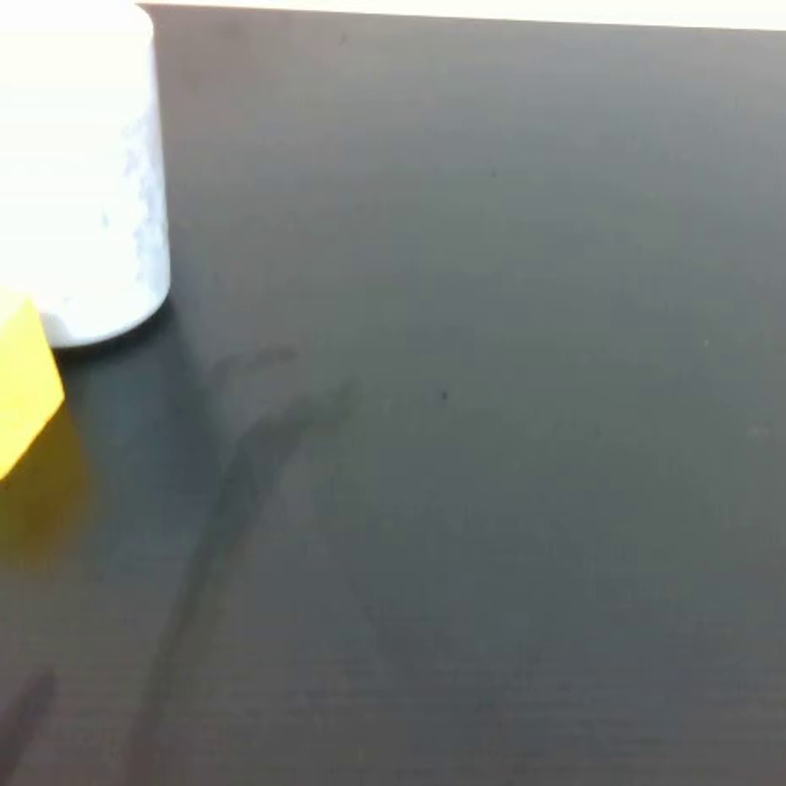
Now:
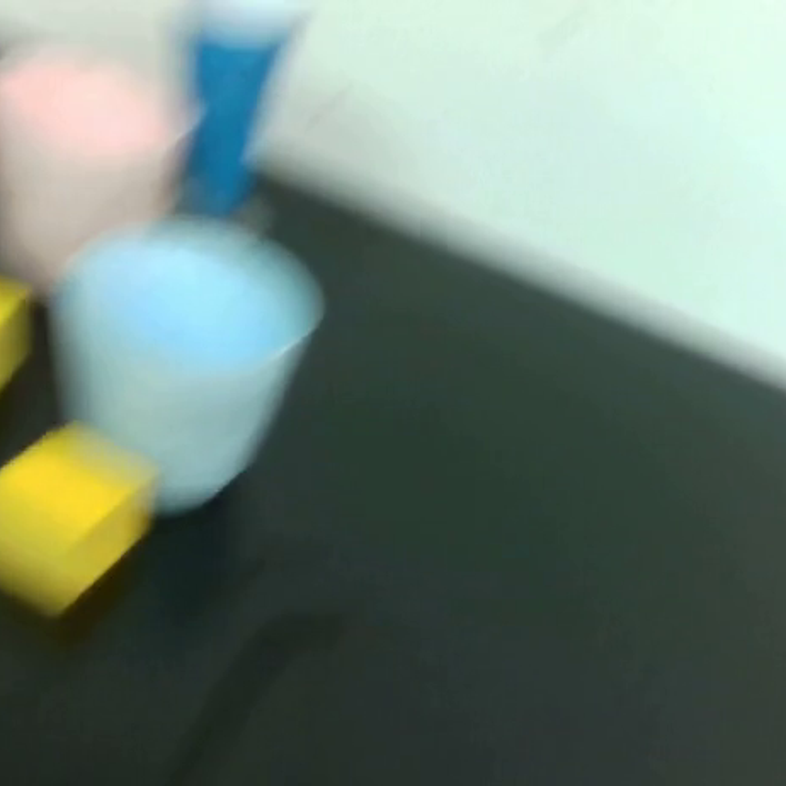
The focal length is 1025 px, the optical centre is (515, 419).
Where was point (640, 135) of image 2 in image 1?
out of view
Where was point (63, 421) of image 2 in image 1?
out of view
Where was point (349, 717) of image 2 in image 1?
[383, 483]
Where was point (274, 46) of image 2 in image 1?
out of view
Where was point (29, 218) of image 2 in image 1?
out of view
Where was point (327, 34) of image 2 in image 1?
out of view
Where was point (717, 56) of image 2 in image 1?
out of view
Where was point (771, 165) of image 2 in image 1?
out of view
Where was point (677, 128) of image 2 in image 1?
out of view
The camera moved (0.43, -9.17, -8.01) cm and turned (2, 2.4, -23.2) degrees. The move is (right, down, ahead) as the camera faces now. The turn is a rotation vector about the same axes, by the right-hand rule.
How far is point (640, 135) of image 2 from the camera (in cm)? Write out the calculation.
Match in image 1: out of view, so can't triangulate
Depth ≈ 56.3 cm
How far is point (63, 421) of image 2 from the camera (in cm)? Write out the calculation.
Match in image 1: out of view, so can't triangulate
Depth ≈ 39.6 cm
